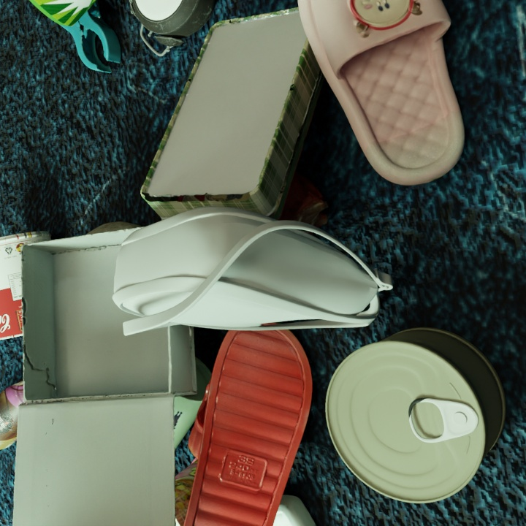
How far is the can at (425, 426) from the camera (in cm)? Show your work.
Endpoints: (325, 415), (505, 415)
Physical size ≈ 14.7 cm
Size in the image = 505 - 325 = 180 px
Focal length ≈ 670 px
Depth = focal length × physical size / size in the image = 670 × 14.7 / 180 = 54.7 cm
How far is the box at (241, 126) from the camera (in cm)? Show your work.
Endpoints: (295, 8), (160, 216)
Physical size ≈ 20.9 cm
Size in the image = √((295 - 160)² + (216 - 8)²) = 248 px
Depth = focal length × physical size / size in the image = 670 × 20.9 / 248 = 56.5 cm
